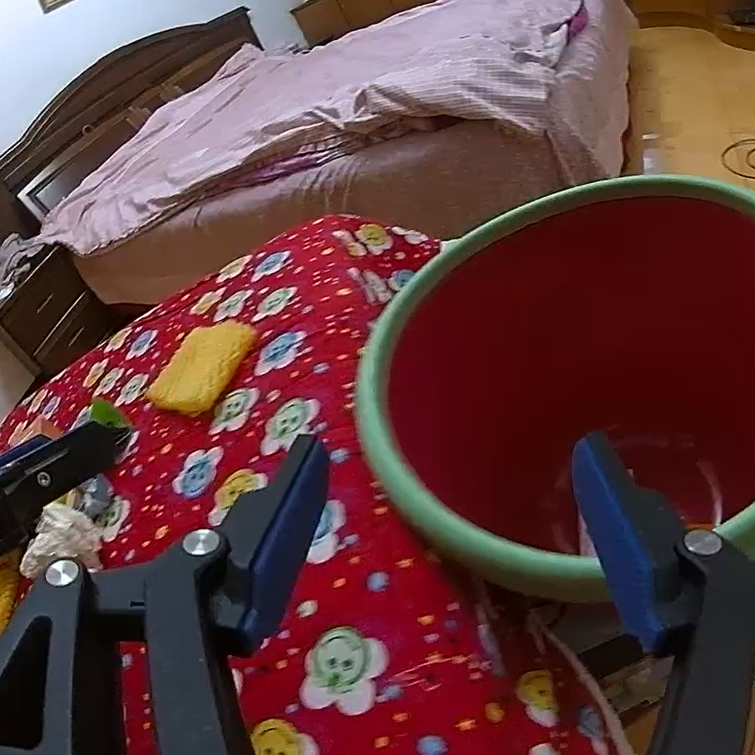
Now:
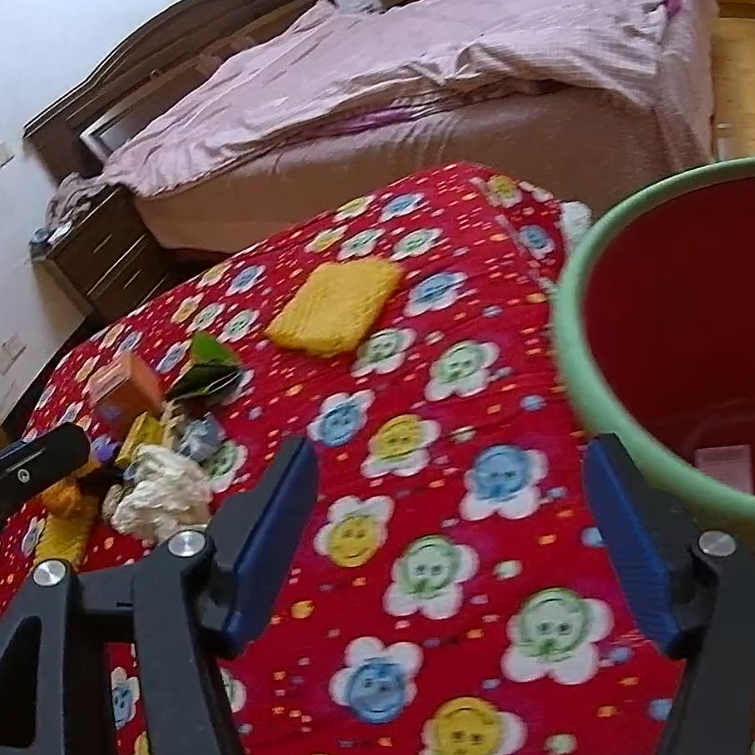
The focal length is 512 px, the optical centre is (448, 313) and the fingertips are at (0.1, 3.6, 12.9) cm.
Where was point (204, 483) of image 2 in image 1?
[92, 534]
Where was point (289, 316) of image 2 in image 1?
[164, 380]
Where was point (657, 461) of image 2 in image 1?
[426, 512]
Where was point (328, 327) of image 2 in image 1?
[190, 390]
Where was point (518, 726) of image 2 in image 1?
[313, 748]
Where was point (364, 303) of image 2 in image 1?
[219, 366]
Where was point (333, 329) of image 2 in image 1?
[193, 392]
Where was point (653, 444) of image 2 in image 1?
[429, 499]
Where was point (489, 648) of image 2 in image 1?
[290, 678]
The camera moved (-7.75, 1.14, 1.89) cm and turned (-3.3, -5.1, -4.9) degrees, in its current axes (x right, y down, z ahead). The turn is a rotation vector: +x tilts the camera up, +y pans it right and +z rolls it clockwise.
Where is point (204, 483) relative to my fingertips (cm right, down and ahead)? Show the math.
Same point in image 1: (92, 534)
Lens distortion: too large to triangulate
Depth ≈ 25.4 cm
Right of the camera ≈ -13.8 cm
Down from the camera ≈ 9.6 cm
Offset = (right, down, depth) - fingertips = (-13.8, 9.6, 25.4) - (0.1, 3.6, 12.9) = (-13.9, 6.0, 12.5) cm
Between the fingers? no
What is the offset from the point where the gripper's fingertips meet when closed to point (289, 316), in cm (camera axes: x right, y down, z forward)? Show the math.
Same point in image 1: (164, 380)
Lens distortion: too large to triangulate
Depth ≈ 34.9 cm
Right of the camera ≈ -11.2 cm
Down from the camera ≈ 0.2 cm
Offset = (right, down, depth) - fingertips = (-11.2, 0.2, 34.9) - (0.1, 3.6, 12.9) = (-11.3, -3.4, 22.0) cm
Between the fingers? no
